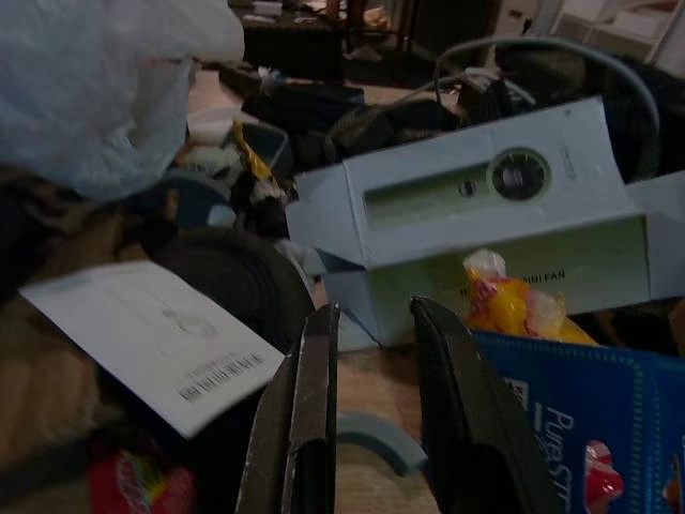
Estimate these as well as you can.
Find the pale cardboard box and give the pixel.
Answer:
(471,205)
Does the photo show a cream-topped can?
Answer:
no
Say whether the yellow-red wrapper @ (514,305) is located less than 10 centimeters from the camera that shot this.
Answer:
no
